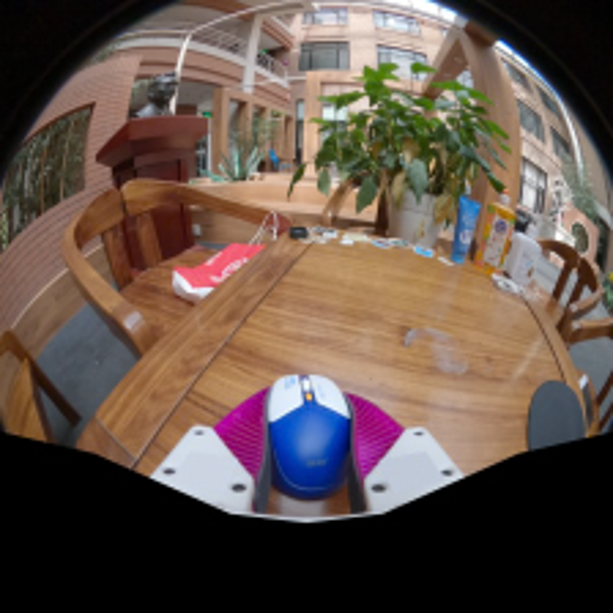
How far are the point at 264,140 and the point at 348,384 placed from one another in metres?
6.628

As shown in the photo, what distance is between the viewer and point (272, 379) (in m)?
0.220

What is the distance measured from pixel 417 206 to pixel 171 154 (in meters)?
1.420

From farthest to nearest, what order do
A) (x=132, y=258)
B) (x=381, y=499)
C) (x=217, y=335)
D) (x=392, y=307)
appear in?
(x=132, y=258) > (x=392, y=307) > (x=217, y=335) > (x=381, y=499)

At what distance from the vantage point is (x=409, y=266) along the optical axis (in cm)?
44.1

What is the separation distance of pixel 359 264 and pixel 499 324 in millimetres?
281

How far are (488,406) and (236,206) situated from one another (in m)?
0.868

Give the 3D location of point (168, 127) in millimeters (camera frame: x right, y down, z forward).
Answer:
(-792, -1019, 876)

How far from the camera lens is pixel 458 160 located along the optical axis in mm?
621

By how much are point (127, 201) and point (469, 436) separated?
105.0 cm

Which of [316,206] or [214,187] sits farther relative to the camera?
[214,187]

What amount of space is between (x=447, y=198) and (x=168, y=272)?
3.592 feet

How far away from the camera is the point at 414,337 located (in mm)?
273

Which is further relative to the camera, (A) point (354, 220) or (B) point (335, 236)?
(A) point (354, 220)

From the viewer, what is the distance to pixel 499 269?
0.444 metres

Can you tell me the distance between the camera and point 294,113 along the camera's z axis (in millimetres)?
5754

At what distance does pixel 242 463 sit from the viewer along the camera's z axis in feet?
0.252

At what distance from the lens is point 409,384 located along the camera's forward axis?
0.713 ft

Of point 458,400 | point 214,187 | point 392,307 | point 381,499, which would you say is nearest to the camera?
point 381,499

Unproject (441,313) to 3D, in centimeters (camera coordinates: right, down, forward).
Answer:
(20.2, 1.1, 31.8)

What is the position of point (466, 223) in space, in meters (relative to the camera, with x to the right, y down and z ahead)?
(0.366, -0.190, 0.434)

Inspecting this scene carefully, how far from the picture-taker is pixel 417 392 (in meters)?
0.208

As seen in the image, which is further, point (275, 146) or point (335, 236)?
point (275, 146)
